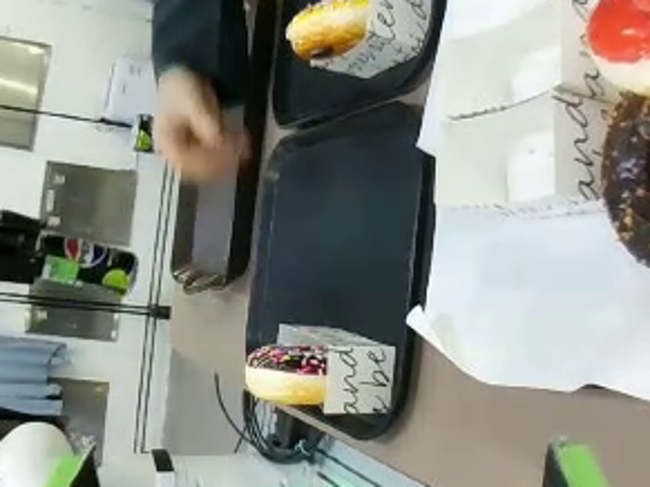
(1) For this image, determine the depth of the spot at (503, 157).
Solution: Around 0.395 metres
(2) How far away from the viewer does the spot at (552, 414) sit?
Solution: Around 0.432 metres
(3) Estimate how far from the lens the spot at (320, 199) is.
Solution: Around 0.679 metres
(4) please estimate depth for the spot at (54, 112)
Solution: Around 3.953 metres
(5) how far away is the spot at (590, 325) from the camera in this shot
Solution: Around 0.372 metres
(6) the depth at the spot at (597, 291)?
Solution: Around 0.373 metres
